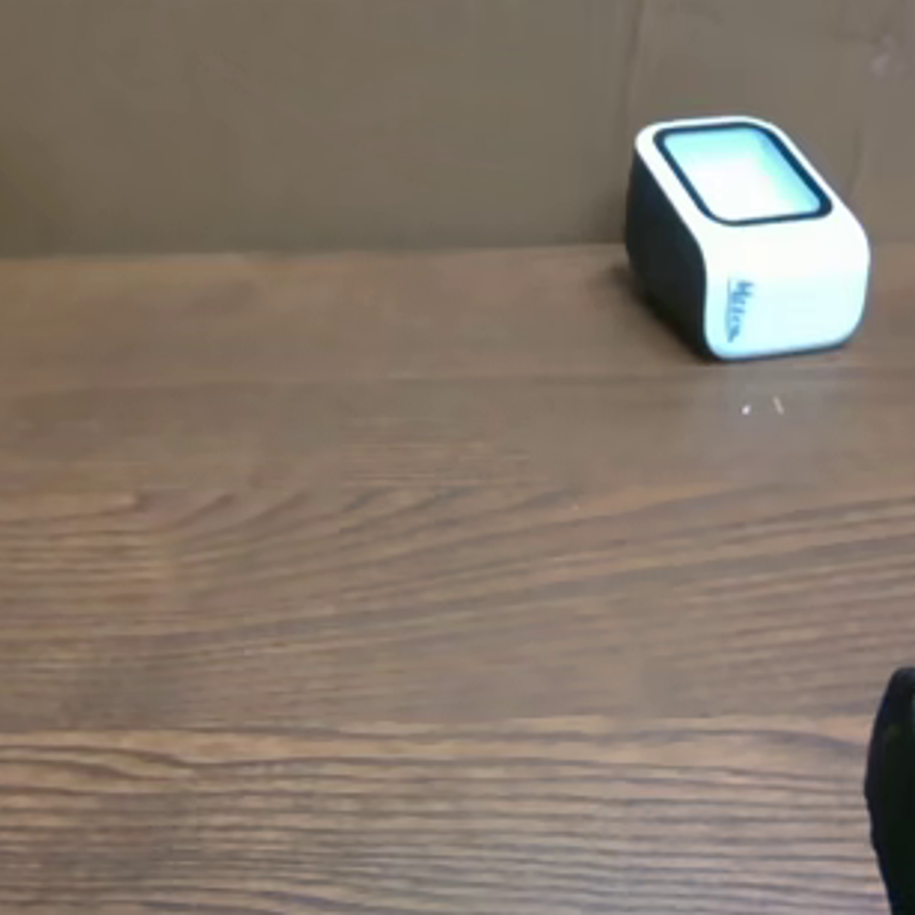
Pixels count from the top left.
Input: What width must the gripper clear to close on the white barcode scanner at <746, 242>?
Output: approx. 4.7 inches
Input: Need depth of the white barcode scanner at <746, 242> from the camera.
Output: approx. 18.6 inches
